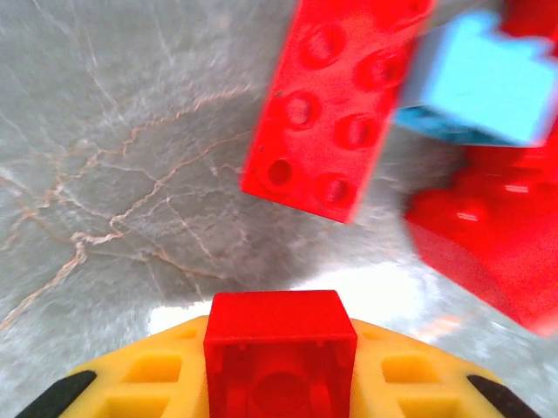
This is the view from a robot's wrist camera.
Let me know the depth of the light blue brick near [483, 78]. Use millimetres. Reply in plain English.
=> The camera is separated from the light blue brick near [483, 78] by 78mm.
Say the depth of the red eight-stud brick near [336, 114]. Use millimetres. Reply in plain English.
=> The red eight-stud brick near [336, 114] has a depth from the camera of 86mm.
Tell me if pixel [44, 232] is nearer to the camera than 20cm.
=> Yes
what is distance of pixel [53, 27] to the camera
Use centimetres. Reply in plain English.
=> The estimated depth of pixel [53, 27] from the camera is 9.0cm.
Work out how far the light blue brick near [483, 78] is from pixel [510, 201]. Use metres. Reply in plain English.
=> The light blue brick near [483, 78] and pixel [510, 201] sit about 0.034m from each other.
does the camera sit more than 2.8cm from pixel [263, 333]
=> Yes
